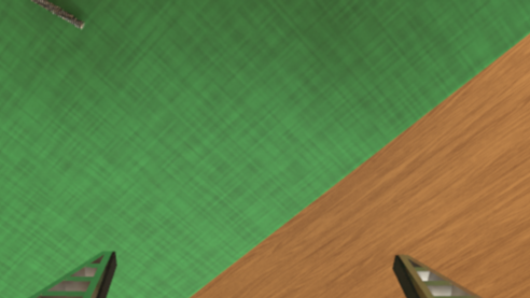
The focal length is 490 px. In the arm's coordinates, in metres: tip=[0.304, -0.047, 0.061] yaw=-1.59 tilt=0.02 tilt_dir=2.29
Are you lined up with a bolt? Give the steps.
Bolt: pixel (60, 13)
Going straight down, the gripper lands at: (252, 196)
Error right in the image: about -0.067 m
Error up in the image: about 0.072 m
Image right, in the arm's axes = (cos(yaw), sin(yaw)) = (cos(-1.59), sin(-1.59)) = (-0.019, -1.000)
Image up, in the arm's axes = (-sin(yaw), cos(yaw)) = (1.000, -0.019)
Move = error right * image right + error up * image up = -0.067 * (-0.019, -1.000) + 0.072 * (1.000, -0.019) = (0.073, 0.066) m
New position = tip + move = (0.304, -0.047) + (0.073, 0.066) = (0.377, 0.019) m
Length of the move = sqrt(0.073^2 + 0.066^2) = 0.098 m
Lined up (within 0.02 m)? 0.098 >= 0.02, so no
